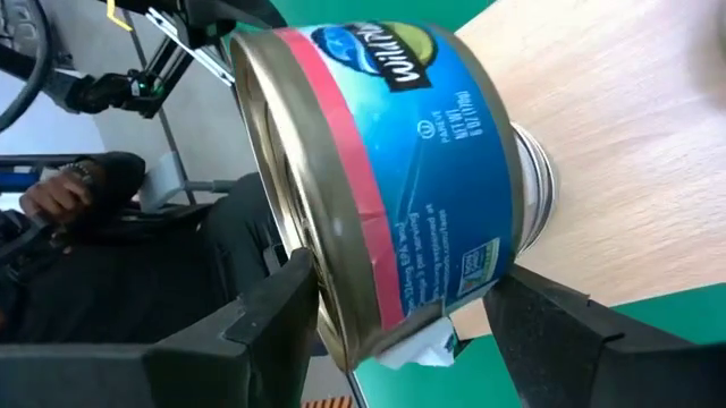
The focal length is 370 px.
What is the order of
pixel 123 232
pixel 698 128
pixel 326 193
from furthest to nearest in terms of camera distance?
pixel 123 232
pixel 698 128
pixel 326 193

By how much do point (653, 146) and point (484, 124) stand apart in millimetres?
166

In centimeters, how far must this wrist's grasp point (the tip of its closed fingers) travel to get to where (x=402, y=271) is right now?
3.4

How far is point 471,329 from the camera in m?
0.253

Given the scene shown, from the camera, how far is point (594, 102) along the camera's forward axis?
204 mm

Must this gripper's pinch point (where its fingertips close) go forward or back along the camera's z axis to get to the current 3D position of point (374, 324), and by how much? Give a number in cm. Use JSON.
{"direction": "back", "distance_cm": 3.0}

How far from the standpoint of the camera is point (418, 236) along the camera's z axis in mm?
74

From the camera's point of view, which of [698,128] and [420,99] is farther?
[698,128]

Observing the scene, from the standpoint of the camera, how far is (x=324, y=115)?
0.231ft

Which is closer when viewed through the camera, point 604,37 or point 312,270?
point 312,270

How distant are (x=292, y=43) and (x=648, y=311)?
0.363 m

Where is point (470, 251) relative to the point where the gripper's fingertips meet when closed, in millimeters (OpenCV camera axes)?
(12, -8, -28)

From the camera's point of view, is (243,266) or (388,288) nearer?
(388,288)

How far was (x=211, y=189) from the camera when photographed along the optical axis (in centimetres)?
112.1

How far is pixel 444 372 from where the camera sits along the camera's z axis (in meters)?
0.438

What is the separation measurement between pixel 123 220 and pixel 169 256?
0.403ft

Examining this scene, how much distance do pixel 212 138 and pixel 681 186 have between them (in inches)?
82.65

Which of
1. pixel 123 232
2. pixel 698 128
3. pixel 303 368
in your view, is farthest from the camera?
pixel 123 232

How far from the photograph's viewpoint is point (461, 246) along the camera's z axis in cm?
8.0

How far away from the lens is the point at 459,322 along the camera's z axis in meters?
0.254

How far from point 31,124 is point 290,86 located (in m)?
3.217

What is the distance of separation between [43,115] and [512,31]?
10.667ft

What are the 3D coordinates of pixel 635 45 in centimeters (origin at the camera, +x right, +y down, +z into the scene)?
(14.1, -8.2, 19.1)

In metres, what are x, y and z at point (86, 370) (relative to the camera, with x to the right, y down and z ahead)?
(-0.026, 0.016, 0.034)

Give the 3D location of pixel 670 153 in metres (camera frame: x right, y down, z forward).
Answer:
(0.156, -0.025, 0.186)

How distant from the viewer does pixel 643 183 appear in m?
0.194

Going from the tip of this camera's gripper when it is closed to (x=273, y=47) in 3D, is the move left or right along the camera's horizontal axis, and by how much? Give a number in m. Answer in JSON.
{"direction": "left", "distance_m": 0.030}
